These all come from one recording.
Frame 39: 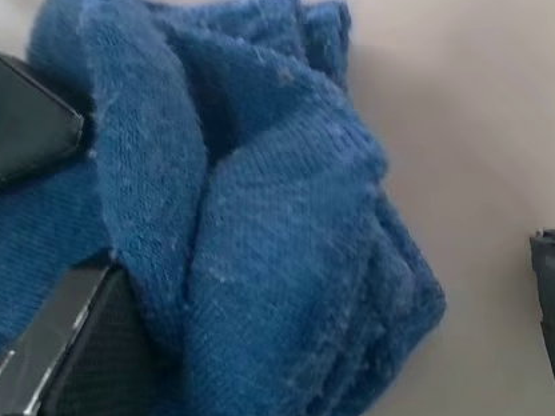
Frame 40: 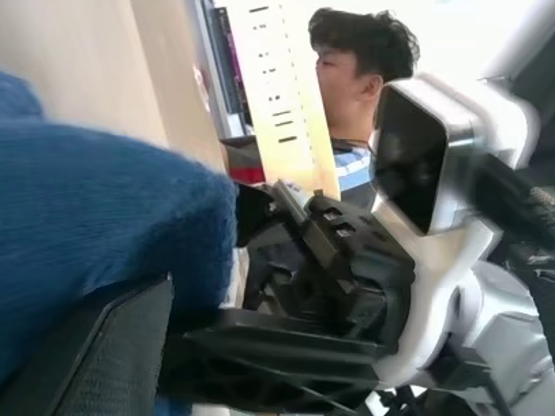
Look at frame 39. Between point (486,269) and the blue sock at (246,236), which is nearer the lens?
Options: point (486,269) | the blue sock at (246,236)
the blue sock at (246,236)
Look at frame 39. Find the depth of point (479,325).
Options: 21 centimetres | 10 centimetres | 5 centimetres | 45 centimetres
10 centimetres
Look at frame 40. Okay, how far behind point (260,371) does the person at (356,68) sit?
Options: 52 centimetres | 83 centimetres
83 centimetres
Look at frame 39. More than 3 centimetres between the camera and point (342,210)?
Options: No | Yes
Yes
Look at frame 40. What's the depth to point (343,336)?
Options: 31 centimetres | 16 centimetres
16 centimetres
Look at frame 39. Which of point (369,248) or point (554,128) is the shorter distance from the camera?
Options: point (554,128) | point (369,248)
point (369,248)
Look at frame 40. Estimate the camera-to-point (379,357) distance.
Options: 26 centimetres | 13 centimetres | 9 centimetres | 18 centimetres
18 centimetres
